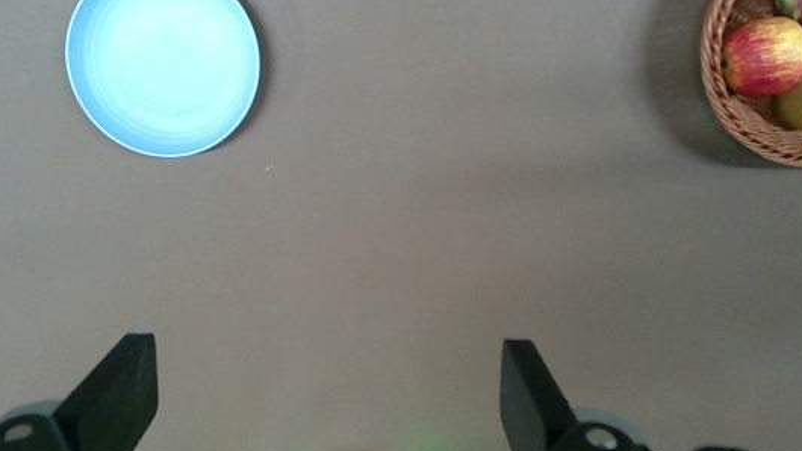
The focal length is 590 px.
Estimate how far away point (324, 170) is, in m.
0.634
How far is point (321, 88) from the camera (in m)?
0.617
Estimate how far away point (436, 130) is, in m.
0.623
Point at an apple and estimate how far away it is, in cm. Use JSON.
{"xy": [764, 56], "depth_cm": 51.7}
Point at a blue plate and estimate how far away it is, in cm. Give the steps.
Position in the image: (161, 59)
Edge pixels: (65, 59), (261, 59)
Size in the image = 261 - 65 = 196 px
Physical size ~ 20.1 cm
Distance = focal length * physical size / size in the image = 590 * 20.1 / 196 = 60.5 cm
